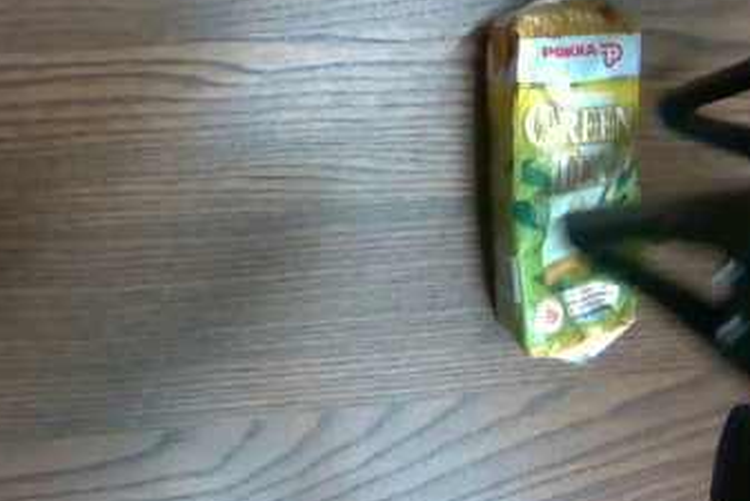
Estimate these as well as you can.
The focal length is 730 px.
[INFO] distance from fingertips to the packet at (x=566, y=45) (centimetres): 20.7
